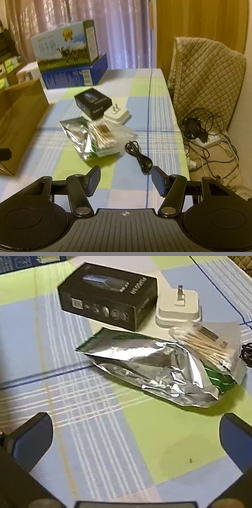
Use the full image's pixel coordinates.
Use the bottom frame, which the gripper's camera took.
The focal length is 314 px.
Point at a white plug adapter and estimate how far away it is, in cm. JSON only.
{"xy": [179, 311], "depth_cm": 42.4}
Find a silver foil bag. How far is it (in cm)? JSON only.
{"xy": [158, 372], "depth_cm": 34.8}
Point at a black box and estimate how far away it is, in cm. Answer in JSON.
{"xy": [109, 294], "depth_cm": 42.2}
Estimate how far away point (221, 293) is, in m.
0.499
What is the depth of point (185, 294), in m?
0.449
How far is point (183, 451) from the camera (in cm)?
30.2
